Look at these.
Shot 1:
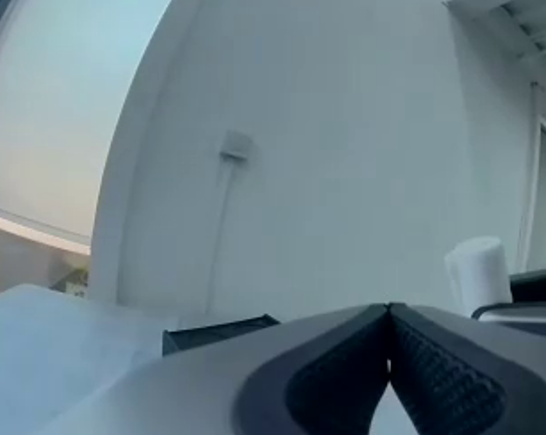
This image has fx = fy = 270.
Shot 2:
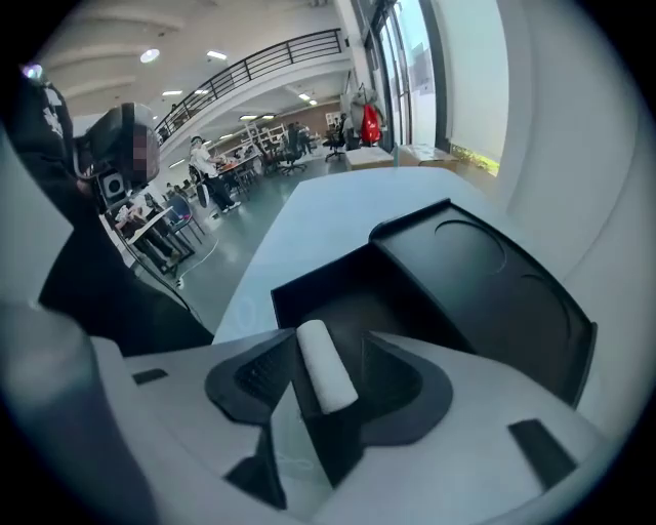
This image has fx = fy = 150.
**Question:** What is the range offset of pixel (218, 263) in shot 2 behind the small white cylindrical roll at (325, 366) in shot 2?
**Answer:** With the small white cylindrical roll at (325, 366) in shot 2 set to zero depth, pixel (218, 263) in shot 2 sits at 154.6 cm.

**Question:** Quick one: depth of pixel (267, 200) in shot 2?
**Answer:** The distance between the lens and pixel (267, 200) in shot 2 is 266.3 cm.

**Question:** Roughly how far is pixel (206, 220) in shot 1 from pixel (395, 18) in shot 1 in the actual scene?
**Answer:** The distance separating pixel (206, 220) in shot 1 and pixel (395, 18) in shot 1 is roughly 122.3 cm.

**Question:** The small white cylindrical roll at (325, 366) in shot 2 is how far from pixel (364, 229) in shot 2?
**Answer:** As the crow flies, pixel (364, 229) in shot 2 to the small white cylindrical roll at (325, 366) in shot 2 is 25.0 cm.

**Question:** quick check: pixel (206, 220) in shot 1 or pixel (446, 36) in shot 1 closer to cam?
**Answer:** Of the two, pixel (206, 220) in shot 1 and pixel (446, 36) in shot 1, the one nearest the camera is pixel (206, 220) in shot 1.

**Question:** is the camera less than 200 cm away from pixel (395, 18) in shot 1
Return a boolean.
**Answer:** True

